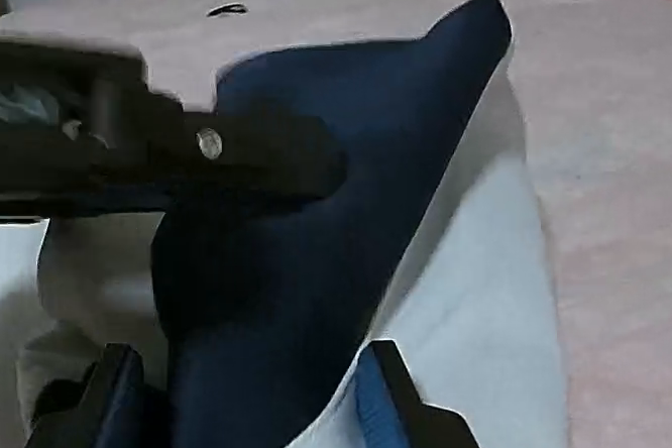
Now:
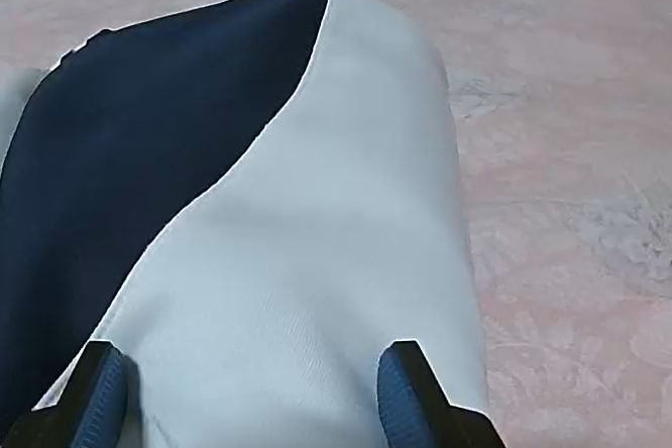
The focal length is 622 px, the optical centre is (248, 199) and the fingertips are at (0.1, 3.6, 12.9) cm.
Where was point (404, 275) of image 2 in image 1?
[482, 340]
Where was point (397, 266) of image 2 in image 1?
[475, 330]
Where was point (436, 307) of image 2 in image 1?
[513, 375]
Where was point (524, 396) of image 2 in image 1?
out of view
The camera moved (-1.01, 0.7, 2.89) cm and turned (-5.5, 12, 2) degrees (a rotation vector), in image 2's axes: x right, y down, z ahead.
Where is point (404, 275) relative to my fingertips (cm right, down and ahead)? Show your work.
Match in image 1: (482, 340)
Lens distortion: too large to triangulate
Depth by eye ~ 13.7 cm
Right of the camera = (x - centre x) * depth / focal length = (404 - 248) * 13.7 / 622 = 3.4 cm
Down from the camera = (y - centre y) * depth / focal length = (275 - 199) * 13.7 / 622 = 1.7 cm
Offset = (right, down, depth) - fingertips = (3.4, 1.7, 13.7) - (0.1, 3.6, 12.9) = (3.3, -1.9, 0.8) cm
Between the fingers? maybe
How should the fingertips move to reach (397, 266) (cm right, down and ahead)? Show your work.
Match in image 1: (475, 330)
Lens distortion: too large to triangulate
Depth by eye ~ 13.8 cm
Right of the camera = (x - centre x) * depth / focal length = (397 - 248) * 13.8 / 622 = 3.3 cm
Down from the camera = (y - centre y) * depth / focal length = (266 - 199) * 13.8 / 622 = 1.5 cm
Offset = (right, down, depth) - fingertips = (3.3, 1.5, 13.8) - (0.1, 3.6, 12.9) = (3.2, -2.1, 0.9) cm
Between the fingers? no
